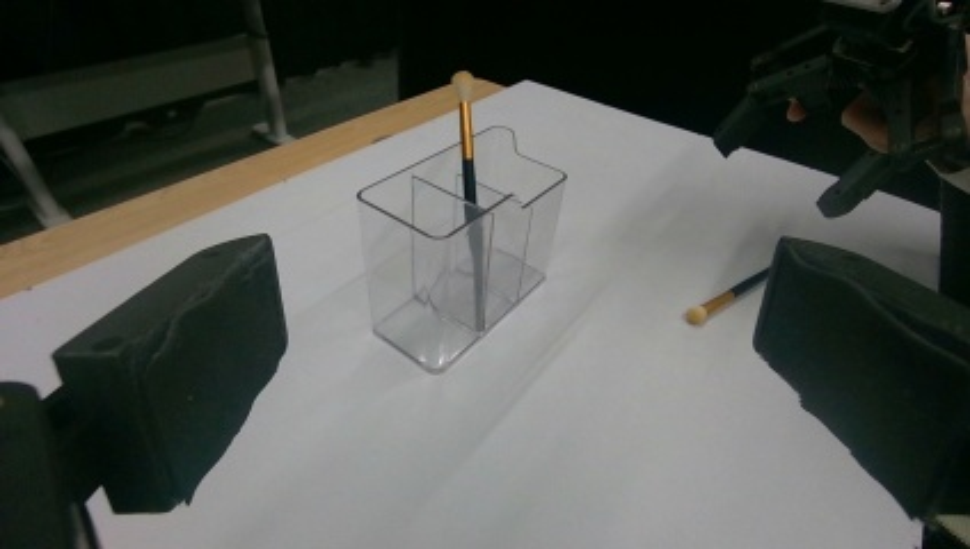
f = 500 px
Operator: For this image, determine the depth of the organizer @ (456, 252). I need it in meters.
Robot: Roughly 0.249 meters.
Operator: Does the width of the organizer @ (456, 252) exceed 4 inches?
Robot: Yes.
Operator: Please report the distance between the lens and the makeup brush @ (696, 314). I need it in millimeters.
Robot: Roughly 347 millimeters.
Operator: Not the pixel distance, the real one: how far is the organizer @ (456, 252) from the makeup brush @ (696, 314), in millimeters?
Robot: Roughly 194 millimeters.
